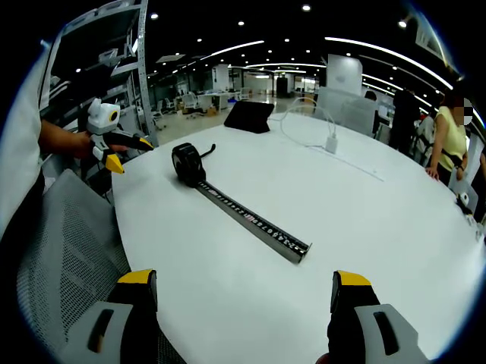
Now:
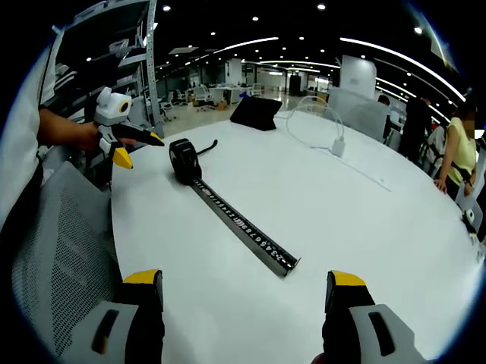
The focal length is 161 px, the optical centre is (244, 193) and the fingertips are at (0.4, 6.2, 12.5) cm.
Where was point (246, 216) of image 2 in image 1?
[254, 211]
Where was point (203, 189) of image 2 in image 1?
[209, 191]
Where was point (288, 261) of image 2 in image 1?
[300, 247]
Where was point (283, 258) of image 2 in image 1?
[296, 245]
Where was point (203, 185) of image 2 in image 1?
[208, 186]
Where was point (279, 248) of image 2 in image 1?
[291, 237]
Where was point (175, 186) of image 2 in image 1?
[179, 189]
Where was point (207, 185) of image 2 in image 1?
[213, 186]
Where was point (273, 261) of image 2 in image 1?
[287, 248]
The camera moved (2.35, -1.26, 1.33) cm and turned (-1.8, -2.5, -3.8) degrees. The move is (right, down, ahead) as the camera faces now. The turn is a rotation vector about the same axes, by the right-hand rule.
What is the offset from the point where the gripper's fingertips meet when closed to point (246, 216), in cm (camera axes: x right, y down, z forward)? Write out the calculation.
Same point in image 1: (254, 211)
Lens distortion: small
Without the rotation = (254, 211) rotated by (1.8, 2.5, 3.8) degrees = (260, 207)
Parallax in x = 260 - 246 = 14 px
Pixels from centre = 260 - 244 = 16 px
Depth = (focal length * move right - pixels from centre * move ahead) / parallax = (161 * 2.35 - 16 * 1.33) / 14 = (378.35 - 21.28) / 14 = 357.07 / 14 = 25.5 cm
Right of the camera = (x - centre x) * depth / focal length = (246 - 244) * 25.5 / 161 = 0.3 cm
Down from the camera = (y - centre y) * depth / focal length = (216 - 193) * 25.5 / 161 = 3.6 cm
From the fingertips = (right, down, depth) - fingertips = (0.3, 3.6, 25.5) - (0.4, 6.2, 12.5) = (-0.1, -2.6, 13.0) cm
Is that point where the fingertips would close? no
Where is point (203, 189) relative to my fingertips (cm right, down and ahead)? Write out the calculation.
Same point in image 1: (209, 191)
Lens distortion: small
Without the rotation = (209, 191) rotated by (1.8, 2.5, 3.8) degrees = (217, 184)
Parallax in x = 217 - 203 = 14 px
Pixels from centre = 217 - 244 = -27 px
Depth = (focal length * move right - pixels from centre * move ahead) / parallax = (161 * 2.35 - (-27) * 1.33) / 14 = (378.35 - (-35.91)) / 14 = 414.26 / 14 = 29.6 cm
Right of the camera ≈ -7.8 cm
Down from the camera ≈ -0.7 cm
From the fingertips = (right, down, depth) - fingertips = (-7.8, -0.7, 29.6) - (0.4, 6.2, 12.5) = (-8.2, -6.9, 17.1) cm
Is that point where the fingertips would close? no
